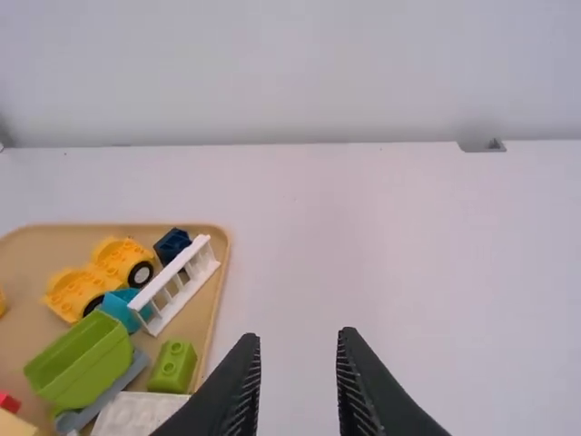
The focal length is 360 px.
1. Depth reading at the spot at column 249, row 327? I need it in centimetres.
32.3 cm
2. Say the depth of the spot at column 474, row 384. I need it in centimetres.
28.0 cm
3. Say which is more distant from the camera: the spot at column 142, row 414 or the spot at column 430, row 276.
the spot at column 430, row 276
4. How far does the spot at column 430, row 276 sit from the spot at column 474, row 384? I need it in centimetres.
10.7 cm
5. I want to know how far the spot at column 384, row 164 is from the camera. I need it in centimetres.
50.0 cm
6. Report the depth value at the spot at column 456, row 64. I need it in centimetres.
48.9 cm
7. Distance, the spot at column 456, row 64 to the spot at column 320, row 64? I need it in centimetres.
18.9 cm
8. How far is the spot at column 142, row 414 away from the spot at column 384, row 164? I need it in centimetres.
40.4 cm
